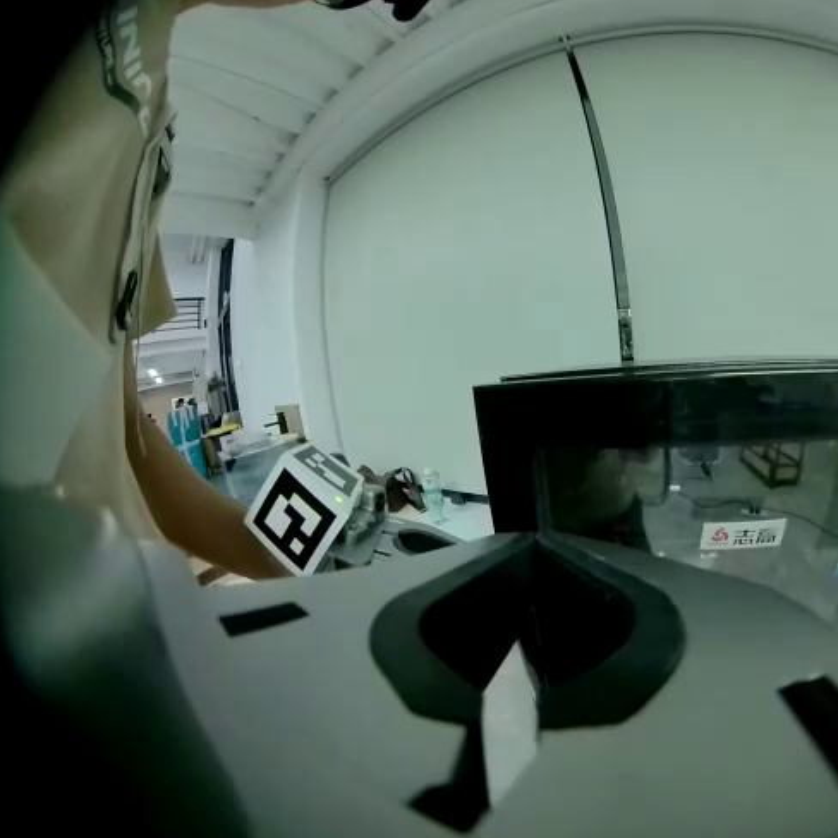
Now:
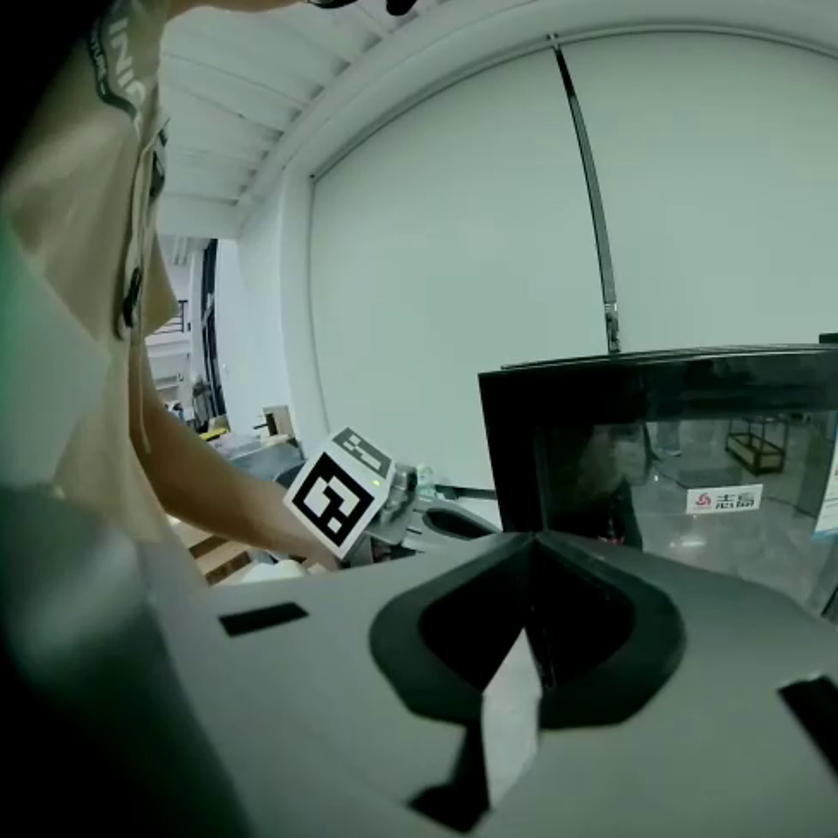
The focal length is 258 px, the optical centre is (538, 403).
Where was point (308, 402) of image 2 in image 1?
[318, 403]
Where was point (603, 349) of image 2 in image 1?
[616, 357]
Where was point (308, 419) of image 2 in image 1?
[318, 420]
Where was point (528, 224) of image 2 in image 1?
[539, 228]
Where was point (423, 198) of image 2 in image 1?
[435, 202]
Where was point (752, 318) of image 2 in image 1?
[771, 327]
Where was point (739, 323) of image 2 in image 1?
[756, 332]
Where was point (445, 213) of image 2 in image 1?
[457, 217]
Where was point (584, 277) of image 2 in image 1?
[597, 282]
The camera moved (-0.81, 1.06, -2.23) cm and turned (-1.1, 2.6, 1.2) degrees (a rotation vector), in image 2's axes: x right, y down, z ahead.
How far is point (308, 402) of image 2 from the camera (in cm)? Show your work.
In image 1: (318, 403)
Lens distortion: too large to triangulate
Depth ≈ 128.0 cm
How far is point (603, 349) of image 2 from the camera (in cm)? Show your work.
In image 1: (616, 357)
Lens distortion: small
Corrected for the turn = (616, 357) rotated by (1.1, -2.6, -1.2) degrees = (603, 351)
Shift in y = 351 − 349 = 2 px, too small to triangulate
Depth ≈ 85.1 cm
